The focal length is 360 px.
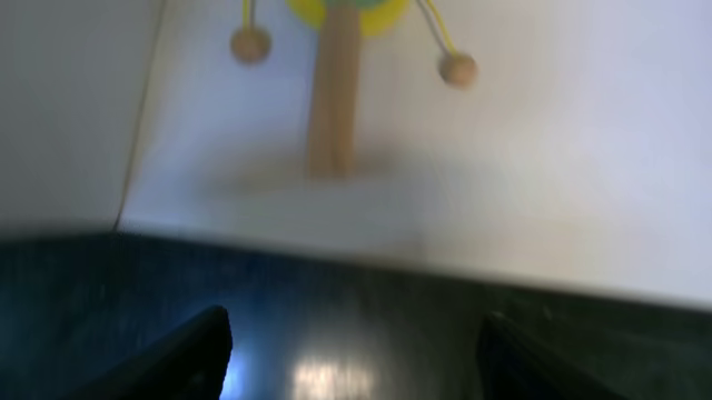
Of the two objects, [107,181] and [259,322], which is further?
[259,322]

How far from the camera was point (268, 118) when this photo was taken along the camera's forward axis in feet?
0.45

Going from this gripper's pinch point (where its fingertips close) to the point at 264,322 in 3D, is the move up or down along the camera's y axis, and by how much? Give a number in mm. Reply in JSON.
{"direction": "down", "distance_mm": 21}

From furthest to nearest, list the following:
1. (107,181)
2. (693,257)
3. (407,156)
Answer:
(693,257) → (407,156) → (107,181)

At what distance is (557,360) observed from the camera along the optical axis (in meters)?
0.07

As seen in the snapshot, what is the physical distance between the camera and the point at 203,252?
150 mm

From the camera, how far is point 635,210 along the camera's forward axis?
0.16m

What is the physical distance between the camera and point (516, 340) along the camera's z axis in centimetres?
7.6

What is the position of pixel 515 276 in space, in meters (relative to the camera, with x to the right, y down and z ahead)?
(0.068, 0.031, 0.155)

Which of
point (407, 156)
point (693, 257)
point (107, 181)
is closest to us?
point (107, 181)

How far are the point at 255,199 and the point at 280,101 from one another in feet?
0.12

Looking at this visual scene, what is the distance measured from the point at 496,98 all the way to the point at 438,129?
0.096ft

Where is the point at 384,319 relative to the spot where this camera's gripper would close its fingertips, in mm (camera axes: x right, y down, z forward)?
(12, 21, 60)

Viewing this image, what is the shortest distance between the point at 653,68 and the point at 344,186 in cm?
15.3

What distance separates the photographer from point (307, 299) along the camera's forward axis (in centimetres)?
15.4

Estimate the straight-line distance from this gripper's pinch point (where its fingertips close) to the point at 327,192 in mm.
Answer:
55

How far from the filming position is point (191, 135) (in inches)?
5.17

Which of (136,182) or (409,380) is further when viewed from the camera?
(409,380)

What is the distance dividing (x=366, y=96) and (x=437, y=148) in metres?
0.04

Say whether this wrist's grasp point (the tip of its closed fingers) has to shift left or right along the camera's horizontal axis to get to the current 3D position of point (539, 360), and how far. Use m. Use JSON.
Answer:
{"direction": "right", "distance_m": 0.034}

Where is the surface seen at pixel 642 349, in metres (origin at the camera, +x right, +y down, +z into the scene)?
(0.132, 0.067, 0.166)

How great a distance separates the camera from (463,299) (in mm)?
161

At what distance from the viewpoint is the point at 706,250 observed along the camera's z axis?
0.17 m

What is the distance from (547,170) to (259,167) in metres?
0.12

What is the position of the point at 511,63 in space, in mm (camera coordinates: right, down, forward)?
(65, -59, 153)

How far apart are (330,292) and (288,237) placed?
0.111 ft
